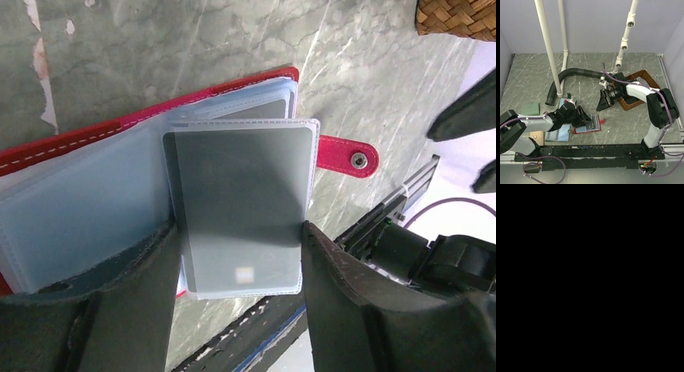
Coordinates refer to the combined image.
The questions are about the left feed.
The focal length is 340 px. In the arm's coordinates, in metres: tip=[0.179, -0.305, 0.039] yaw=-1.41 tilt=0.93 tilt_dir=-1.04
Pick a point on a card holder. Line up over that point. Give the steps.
Card holder: at (8, 166)
Where the gripper would land: (243, 227)
Gap right in the image ~ -0.066 m
Gap up in the image ~ 0.052 m
Image right, in the arm's axes = (cos(yaw), sin(yaw)) = (cos(-1.41), sin(-1.41)) = (0.160, -0.987)
Image up, in the arm's axes = (-sin(yaw), cos(yaw)) = (0.987, 0.160)
Move = gap right * image right + gap up * image up = -0.066 * (0.160, -0.987) + 0.052 * (0.987, 0.160) = (0.041, 0.073) m
New position = tip + move = (0.179, -0.305) + (0.041, 0.073) = (0.220, -0.232) m
Distance to move = sqrt(0.041**2 + 0.073**2) = 0.084 m
Lined up before the move (within 0.02 m)? 0.084 >= 0.02, so no
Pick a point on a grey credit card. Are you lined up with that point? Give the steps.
Grey credit card: at (239, 202)
Where the gripper would land: (243, 227)
Gap right in the image ~ -0.004 m
Gap up in the image ~ 0.018 m
Image right, in the arm's axes = (cos(yaw), sin(yaw)) = (cos(-1.41), sin(-1.41)) = (0.160, -0.987)
Image up, in the arm's axes = (-sin(yaw), cos(yaw)) = (0.987, 0.160)
Move = gap right * image right + gap up * image up = -0.004 * (0.160, -0.987) + 0.018 * (0.987, 0.160) = (0.017, 0.007) m
New position = tip + move = (0.179, -0.305) + (0.017, 0.007) = (0.196, -0.298) m
Distance to move = sqrt(0.017**2 + 0.007**2) = 0.018 m
Lined up (within 0.02 m)? 0.018 < 0.02, so yes
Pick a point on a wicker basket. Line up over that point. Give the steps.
Wicker basket: at (480, 19)
Where the gripper would land: (243, 227)
Gap right in the image ~ 0.225 m
Gap up in the image ~ 0.067 m
Image right, in the arm's axes = (cos(yaw), sin(yaw)) = (cos(-1.41), sin(-1.41)) = (0.160, -0.987)
Image up, in the arm's axes = (-sin(yaw), cos(yaw)) = (0.987, 0.160)
Move = gap right * image right + gap up * image up = 0.225 * (0.160, -0.987) + 0.067 * (0.987, 0.160) = (0.102, -0.211) m
New position = tip + move = (0.179, -0.305) + (0.102, -0.211) = (0.281, -0.516) m
Distance to move = sqrt(0.102**2 + (-0.211)**2) = 0.234 m
Lined up before the move (within 0.02 m)? 0.234 >= 0.02, so no
